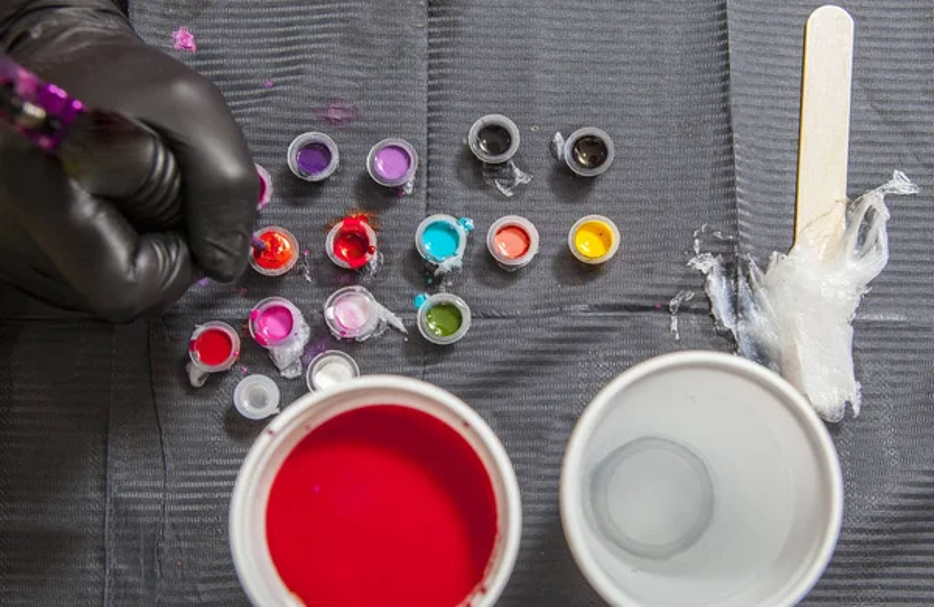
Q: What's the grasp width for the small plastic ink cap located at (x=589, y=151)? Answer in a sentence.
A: The width across the small plastic ink cap located at (x=589, y=151) works out to 1.4 cm.
